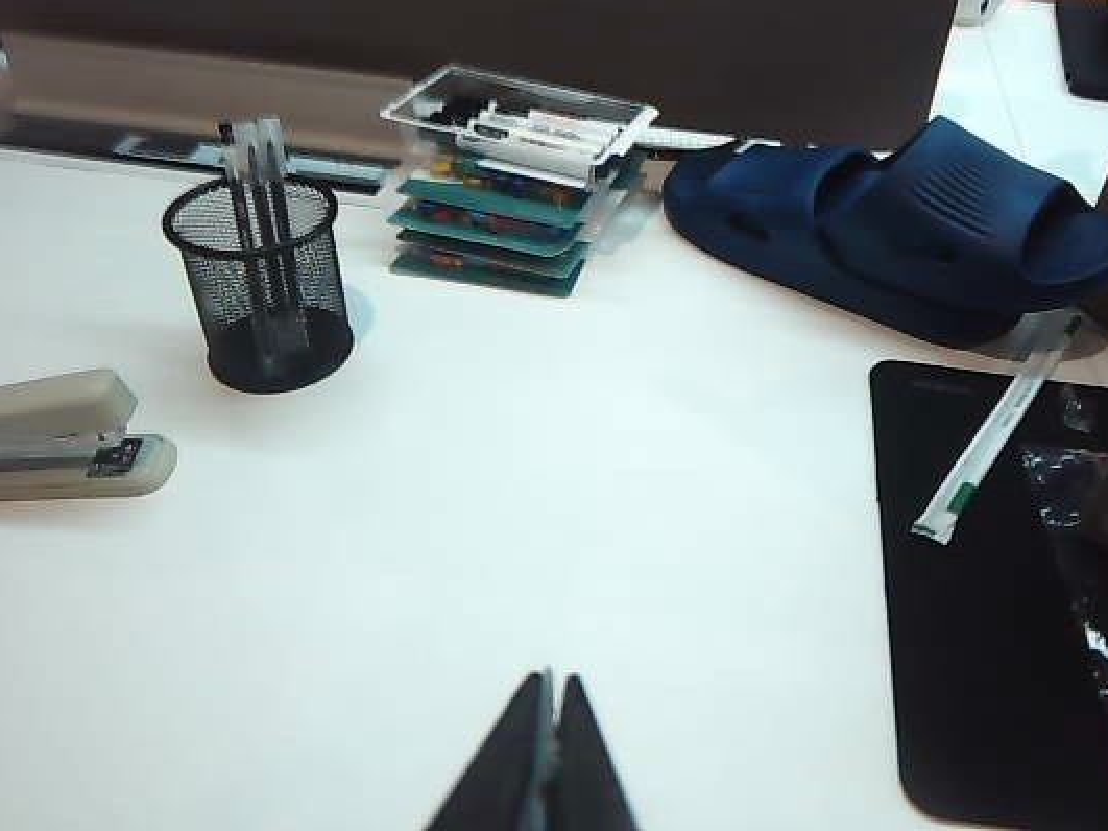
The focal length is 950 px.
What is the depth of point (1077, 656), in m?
0.43
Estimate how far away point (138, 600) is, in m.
0.44
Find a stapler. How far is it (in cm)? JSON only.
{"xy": [57, 435], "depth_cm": 46.5}
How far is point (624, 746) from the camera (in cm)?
39.1
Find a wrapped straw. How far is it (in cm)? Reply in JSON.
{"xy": [985, 447], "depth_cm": 53.0}
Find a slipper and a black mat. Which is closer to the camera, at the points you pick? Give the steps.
Slipper: pixel (902, 232), depth: about 59.7 cm
Black mat: pixel (1006, 604), depth: about 45.1 cm
Compare the depths: 45.1 < 59.7
Closer: black mat
